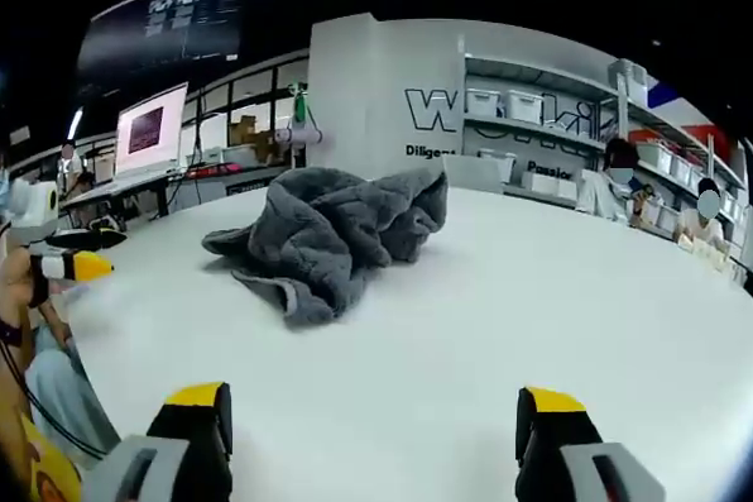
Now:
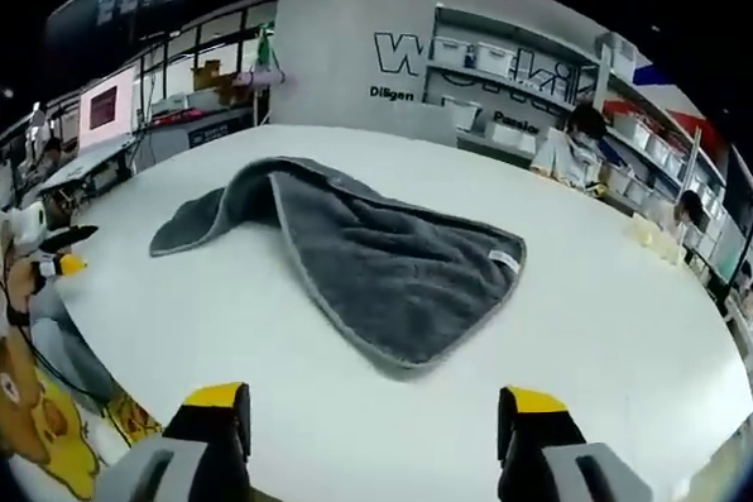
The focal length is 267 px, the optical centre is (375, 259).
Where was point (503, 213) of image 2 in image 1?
[594, 248]
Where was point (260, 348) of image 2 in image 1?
[466, 424]
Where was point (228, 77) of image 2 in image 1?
[263, 135]
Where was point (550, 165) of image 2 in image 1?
[592, 205]
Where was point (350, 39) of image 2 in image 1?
[383, 97]
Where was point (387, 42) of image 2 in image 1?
[418, 99]
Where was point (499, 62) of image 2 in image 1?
[530, 108]
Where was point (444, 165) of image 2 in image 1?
[516, 210]
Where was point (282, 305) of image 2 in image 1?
[463, 358]
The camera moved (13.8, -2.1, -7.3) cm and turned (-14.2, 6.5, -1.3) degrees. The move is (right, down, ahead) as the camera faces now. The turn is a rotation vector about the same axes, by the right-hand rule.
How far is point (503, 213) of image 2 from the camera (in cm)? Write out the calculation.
In image 1: (594, 248)
Lens distortion: too large to triangulate
Depth: about 53.7 cm
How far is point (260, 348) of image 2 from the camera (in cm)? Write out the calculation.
In image 1: (466, 424)
Lens distortion: too large to triangulate
Depth: about 21.8 cm
